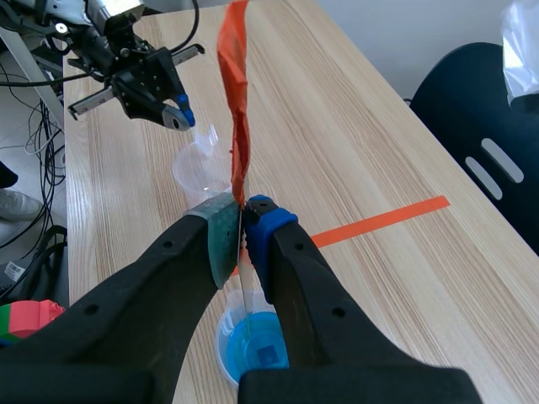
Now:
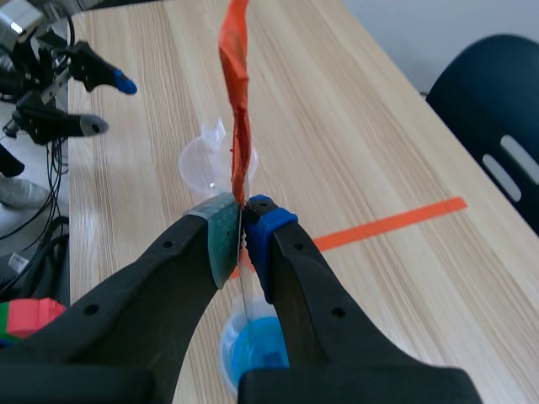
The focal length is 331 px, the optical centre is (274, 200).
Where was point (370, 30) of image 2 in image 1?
[356, 41]
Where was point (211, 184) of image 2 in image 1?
[205, 188]
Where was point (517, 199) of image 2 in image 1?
[499, 198]
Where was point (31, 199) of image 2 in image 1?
[24, 211]
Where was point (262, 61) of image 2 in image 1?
[252, 71]
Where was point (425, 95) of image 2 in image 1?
[409, 101]
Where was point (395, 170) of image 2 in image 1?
[381, 172]
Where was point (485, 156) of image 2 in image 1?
[467, 159]
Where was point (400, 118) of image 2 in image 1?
[385, 122]
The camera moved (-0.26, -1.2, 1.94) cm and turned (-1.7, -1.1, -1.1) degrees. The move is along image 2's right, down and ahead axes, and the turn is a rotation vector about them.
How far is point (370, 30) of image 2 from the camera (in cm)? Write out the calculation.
In image 1: (356, 41)
Lens distortion: small
Corrected for the turn = (356, 41) rotated by (1.7, 1.1, 1.1) degrees = (367, 30)
Parallax in x = 367 − 370 = -3 px, too small to triangulate
Estimated depth ≈ 103.4 cm
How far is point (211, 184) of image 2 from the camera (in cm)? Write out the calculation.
In image 1: (205, 188)
Lens distortion: small
Corrected for the turn = (205, 188) rotated by (1.7, 1.1, 1.1) degrees = (212, 177)
Parallax in y = 177 − 184 = -7 px, too small to triangulate
Estimated depth ≈ 48.3 cm
